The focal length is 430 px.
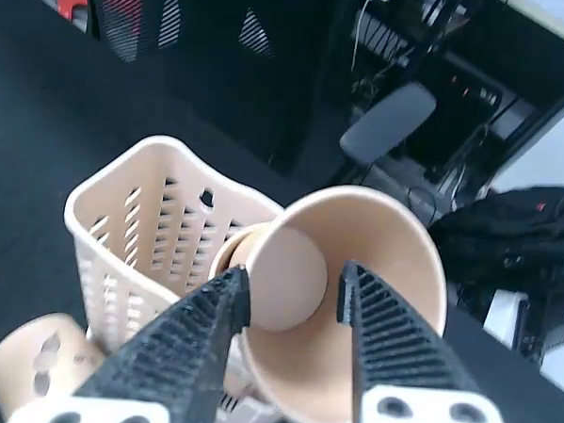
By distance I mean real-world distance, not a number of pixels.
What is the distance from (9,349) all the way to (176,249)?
4.11 inches

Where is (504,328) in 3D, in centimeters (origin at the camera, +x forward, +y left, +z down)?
(78.1, -39.9, 21.0)

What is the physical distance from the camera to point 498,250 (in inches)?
34.60

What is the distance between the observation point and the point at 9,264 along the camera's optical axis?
12.55 inches

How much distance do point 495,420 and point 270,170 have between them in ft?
1.239

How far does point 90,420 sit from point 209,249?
7.66 inches

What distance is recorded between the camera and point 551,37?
3.126 ft

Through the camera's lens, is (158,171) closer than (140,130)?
Yes

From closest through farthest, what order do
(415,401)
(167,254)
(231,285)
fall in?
(415,401), (231,285), (167,254)

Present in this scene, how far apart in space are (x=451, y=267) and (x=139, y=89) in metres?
0.756

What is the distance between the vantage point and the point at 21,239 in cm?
33.0

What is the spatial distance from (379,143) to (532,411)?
1.001ft

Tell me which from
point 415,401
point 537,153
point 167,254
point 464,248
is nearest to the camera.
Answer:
point 415,401

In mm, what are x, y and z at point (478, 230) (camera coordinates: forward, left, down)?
(921, -420, 40)

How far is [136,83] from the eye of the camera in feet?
1.485

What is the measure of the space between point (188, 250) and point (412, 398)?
215 millimetres

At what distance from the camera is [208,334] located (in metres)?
0.097

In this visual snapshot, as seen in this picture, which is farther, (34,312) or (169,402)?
(34,312)

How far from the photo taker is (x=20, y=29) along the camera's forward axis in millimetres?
445

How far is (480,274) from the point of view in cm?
89.5

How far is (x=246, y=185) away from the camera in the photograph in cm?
42.2

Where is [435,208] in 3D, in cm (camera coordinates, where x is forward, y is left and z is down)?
(119.2, -42.5, -0.8)

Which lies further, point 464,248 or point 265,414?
point 464,248
